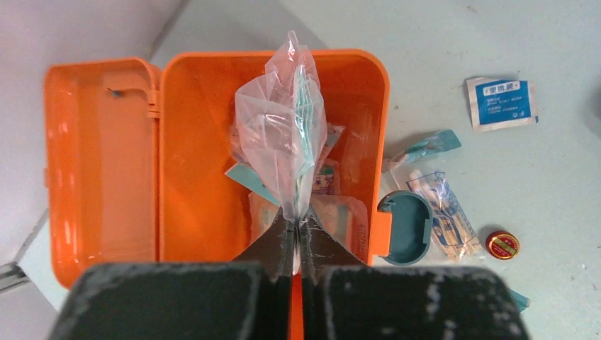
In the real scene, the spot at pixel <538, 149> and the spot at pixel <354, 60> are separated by 7.9 inches, point to point.
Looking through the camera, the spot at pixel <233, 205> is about 12.6 inches away.
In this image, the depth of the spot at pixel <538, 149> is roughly 10.4 inches.
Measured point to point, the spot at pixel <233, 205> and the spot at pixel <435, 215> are 7.8 inches apart.
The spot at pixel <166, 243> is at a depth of 9.0 inches.
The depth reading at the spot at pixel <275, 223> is 4.4 inches.
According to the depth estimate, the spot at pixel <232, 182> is 12.4 inches from the camera.
